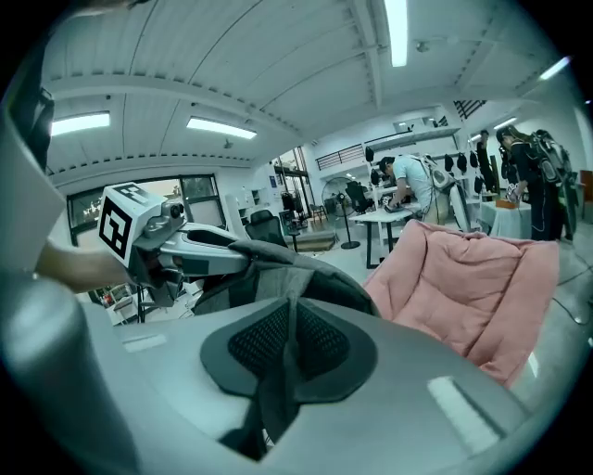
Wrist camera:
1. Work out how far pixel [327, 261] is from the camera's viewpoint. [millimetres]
2437mm.
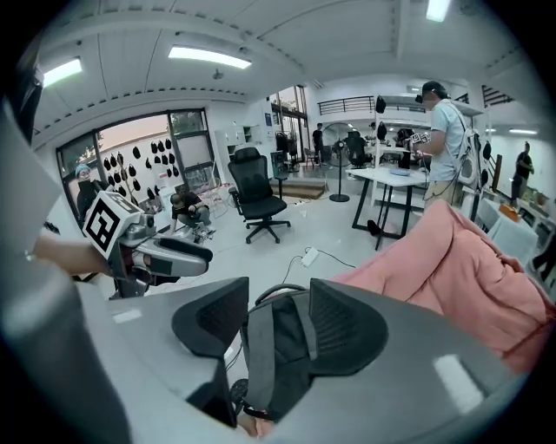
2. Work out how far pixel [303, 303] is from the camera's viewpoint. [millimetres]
330mm.
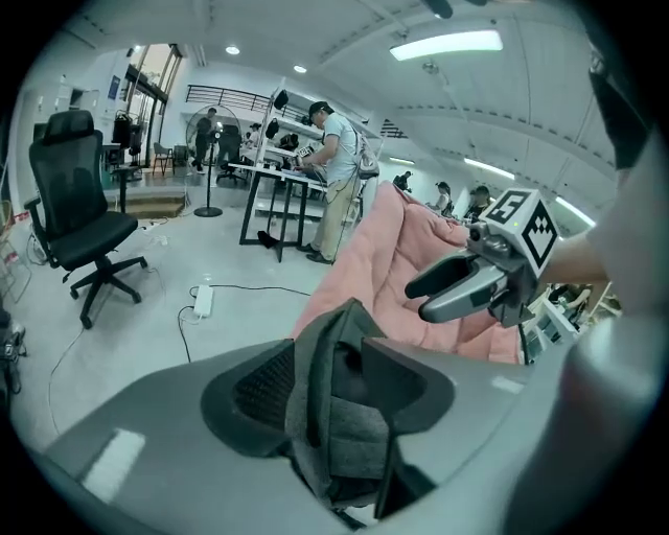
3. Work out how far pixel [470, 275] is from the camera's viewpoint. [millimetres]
130mm.
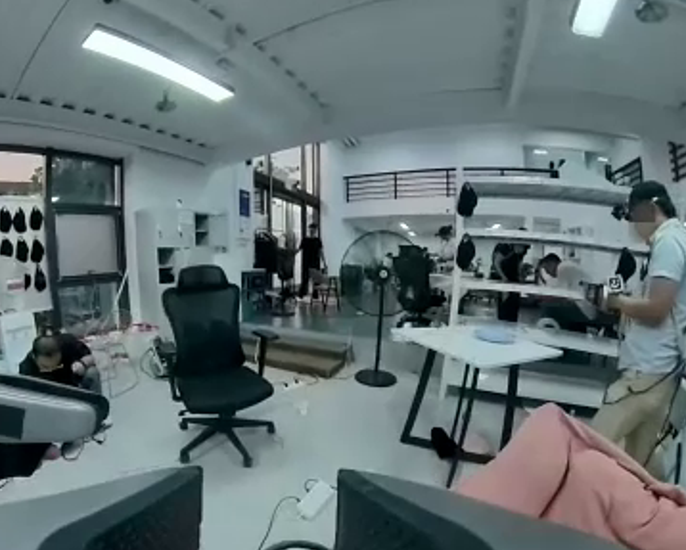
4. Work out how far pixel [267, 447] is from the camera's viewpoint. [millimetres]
1548mm.
